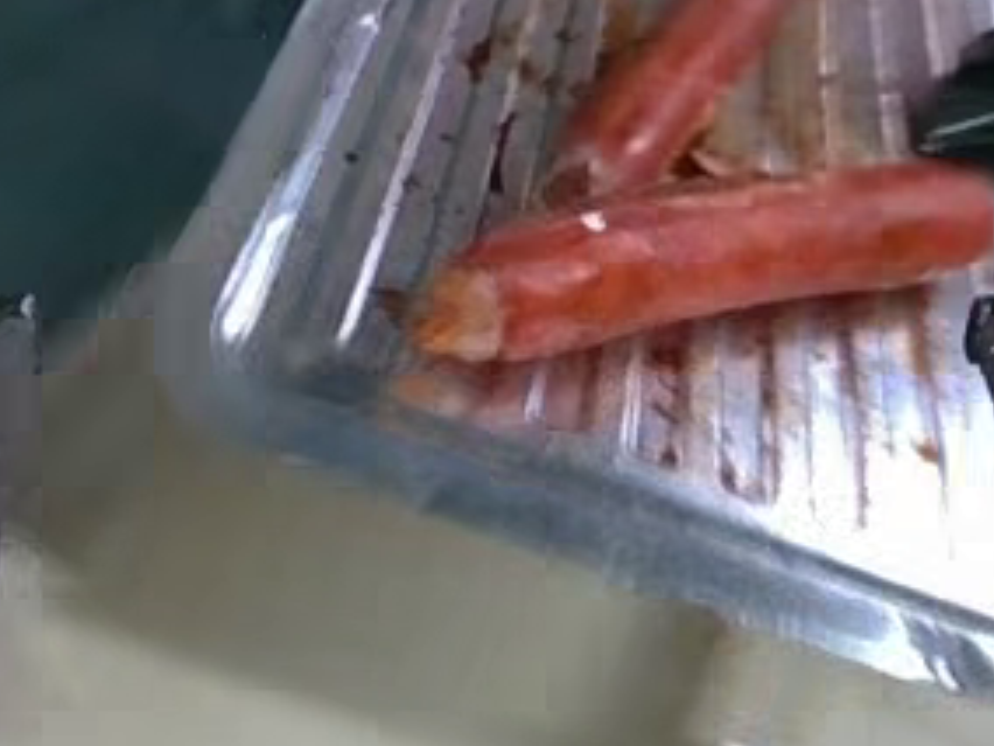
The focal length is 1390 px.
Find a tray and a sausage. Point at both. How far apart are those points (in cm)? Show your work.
Tray: at (792, 471), depth: about 19.0 cm
Sausage: at (544, 285), depth: about 18.7 cm
Gap in the image plane: about 4.3 cm
Depth gap = 19.0 - 18.7 = 0.3 cm
Total distance = sqrt(gap in the image plane^2 + depth gap^2) = sqrt(4.3^2 + 0.3^2) = 4.3 cm
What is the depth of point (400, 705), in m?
0.249
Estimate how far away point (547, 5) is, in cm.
25.5
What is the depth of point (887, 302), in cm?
22.0
